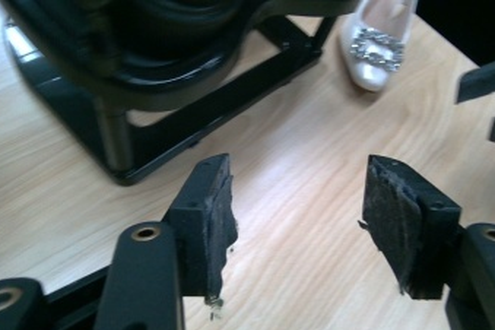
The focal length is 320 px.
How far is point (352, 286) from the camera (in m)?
0.250
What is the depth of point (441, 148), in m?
0.365
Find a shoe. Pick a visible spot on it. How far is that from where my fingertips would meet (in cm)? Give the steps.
Where the fingertips would meet: pixel (295, 180), depth ~ 11.2 cm
Shoe: pixel (367, 56), depth ~ 34.1 cm
Forward = object depth - fingertip depth = 34.1 - 11.2 = 22.9 cm
Right of the fingertips ~ 9.8 cm
Down from the fingertips ~ -13.1 cm
Straight-line distance = sqrt(forward**2 + right**2 + down**2) = sqrt(22.9**2 + 9.8**2 + (-13.1)**2) = 28.1 cm
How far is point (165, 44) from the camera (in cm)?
15.6
